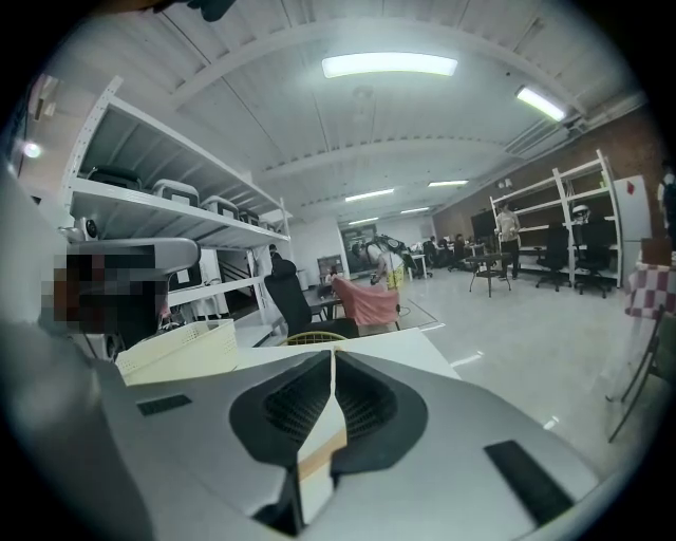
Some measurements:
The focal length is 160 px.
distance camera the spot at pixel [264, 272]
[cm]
205.4 centimeters
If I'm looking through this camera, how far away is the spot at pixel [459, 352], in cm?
118.5 centimeters
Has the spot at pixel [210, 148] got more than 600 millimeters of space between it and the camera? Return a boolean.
true
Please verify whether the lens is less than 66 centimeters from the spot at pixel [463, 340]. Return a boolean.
false
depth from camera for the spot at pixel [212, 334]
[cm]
35.1 centimeters
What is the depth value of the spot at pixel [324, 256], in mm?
5441 millimeters
